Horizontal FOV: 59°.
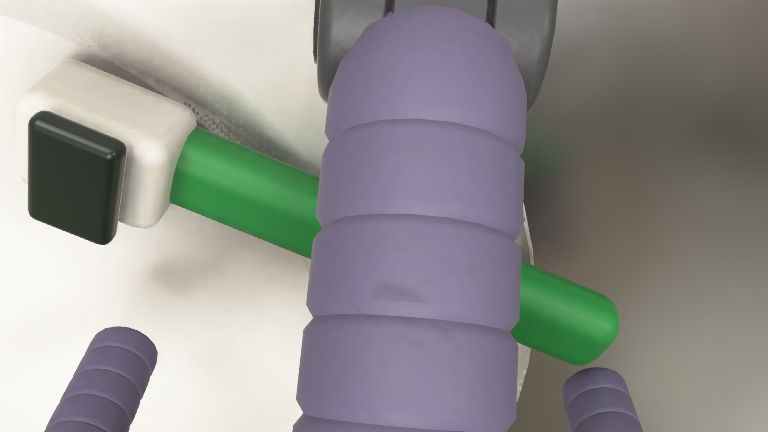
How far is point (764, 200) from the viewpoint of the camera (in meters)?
0.153

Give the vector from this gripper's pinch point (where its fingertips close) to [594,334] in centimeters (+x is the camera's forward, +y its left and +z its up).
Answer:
(0.0, -4.2, -1.4)

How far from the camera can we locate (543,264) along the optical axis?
0.542ft

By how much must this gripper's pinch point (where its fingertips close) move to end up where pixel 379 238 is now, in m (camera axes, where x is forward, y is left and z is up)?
(-0.091, -0.001, 0.007)

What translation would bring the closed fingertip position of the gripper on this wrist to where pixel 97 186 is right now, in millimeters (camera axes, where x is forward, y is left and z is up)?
(-15, 47, 13)

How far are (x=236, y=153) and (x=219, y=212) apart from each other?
0.012m

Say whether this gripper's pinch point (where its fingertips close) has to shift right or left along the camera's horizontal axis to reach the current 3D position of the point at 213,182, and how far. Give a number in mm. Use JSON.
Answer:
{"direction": "left", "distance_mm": 30}

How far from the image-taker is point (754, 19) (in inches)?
5.11

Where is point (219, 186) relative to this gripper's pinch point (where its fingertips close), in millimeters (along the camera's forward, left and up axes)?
(-5, 29, 14)

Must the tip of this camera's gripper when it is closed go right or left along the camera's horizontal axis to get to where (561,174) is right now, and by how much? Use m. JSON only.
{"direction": "right", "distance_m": 0.041}

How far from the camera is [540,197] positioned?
0.154 metres

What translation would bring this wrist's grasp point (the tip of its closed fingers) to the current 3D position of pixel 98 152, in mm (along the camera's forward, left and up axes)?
(-20, 45, 19)

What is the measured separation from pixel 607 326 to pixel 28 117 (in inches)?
4.37

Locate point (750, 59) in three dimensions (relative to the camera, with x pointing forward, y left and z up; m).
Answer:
(0.134, -0.072, 0.031)

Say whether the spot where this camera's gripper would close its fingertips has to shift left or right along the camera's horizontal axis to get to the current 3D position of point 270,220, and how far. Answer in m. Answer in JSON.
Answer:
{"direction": "left", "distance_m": 0.020}

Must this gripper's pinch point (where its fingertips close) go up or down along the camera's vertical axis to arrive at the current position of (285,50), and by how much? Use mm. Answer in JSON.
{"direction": "up", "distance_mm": 37}

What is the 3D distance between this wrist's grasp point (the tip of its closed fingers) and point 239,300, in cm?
5.1

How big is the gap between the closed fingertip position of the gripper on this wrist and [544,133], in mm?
46

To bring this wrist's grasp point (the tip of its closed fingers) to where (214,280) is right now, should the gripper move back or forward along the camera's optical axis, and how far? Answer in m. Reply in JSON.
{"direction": "forward", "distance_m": 0.033}
